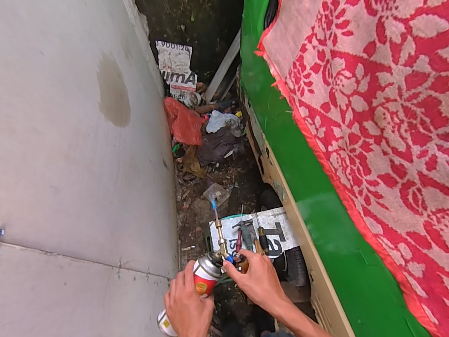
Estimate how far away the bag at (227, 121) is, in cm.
168.9
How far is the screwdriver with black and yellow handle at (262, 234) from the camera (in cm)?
95.4
